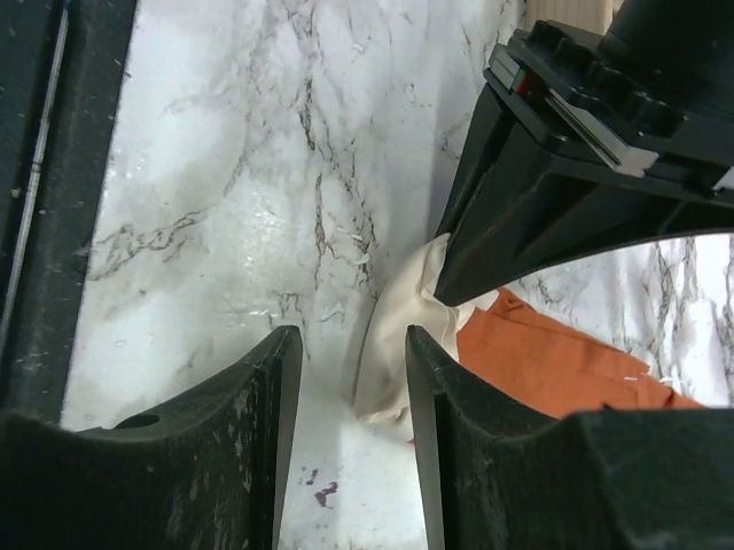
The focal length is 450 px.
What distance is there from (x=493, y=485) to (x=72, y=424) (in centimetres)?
14.6

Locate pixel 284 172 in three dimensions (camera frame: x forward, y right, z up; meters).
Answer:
(0.180, -0.034, 0.042)

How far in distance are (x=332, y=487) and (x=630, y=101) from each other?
163mm

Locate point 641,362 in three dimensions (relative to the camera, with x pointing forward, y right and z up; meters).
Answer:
(0.247, 0.151, -0.047)

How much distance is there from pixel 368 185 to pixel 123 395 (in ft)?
0.405

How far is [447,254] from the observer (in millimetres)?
173

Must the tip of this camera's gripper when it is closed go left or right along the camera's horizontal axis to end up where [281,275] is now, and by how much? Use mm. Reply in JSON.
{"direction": "left", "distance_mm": 29}

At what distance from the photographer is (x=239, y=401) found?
84 millimetres

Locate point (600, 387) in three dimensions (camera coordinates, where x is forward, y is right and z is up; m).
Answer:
(0.233, 0.120, -0.057)

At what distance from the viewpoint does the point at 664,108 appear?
0.338 feet

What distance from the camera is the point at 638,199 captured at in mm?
150

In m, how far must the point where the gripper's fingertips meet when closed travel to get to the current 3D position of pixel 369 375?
0.035

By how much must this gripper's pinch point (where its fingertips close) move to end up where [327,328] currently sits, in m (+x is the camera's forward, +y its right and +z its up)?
(0.033, -0.012, -0.001)

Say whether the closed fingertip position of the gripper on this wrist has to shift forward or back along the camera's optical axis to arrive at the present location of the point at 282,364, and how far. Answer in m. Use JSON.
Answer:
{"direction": "back", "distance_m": 0.036}

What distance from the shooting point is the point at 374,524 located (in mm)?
183

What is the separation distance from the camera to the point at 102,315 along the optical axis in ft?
0.488

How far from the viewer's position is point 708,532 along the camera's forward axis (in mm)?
28

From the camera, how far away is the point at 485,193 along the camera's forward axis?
0.151 metres

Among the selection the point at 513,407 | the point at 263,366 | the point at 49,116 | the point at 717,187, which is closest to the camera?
the point at 513,407

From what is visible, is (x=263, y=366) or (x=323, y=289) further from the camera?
(x=323, y=289)

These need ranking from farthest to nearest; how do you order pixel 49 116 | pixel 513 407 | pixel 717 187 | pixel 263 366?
pixel 49 116, pixel 717 187, pixel 263 366, pixel 513 407

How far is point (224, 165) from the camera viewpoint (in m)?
0.170

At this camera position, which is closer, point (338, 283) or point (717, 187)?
point (717, 187)

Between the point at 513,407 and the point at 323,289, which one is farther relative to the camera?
the point at 323,289

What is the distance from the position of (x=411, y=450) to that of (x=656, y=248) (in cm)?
20.5

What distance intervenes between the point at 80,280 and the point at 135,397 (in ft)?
0.142

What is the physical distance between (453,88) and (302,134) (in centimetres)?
8.5
